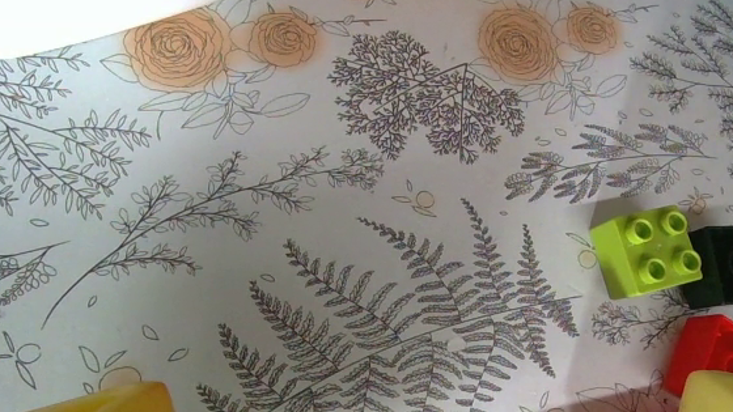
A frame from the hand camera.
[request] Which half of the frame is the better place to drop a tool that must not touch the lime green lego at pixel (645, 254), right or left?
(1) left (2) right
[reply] (1)
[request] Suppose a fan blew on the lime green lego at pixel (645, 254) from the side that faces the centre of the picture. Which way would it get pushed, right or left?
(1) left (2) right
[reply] (2)
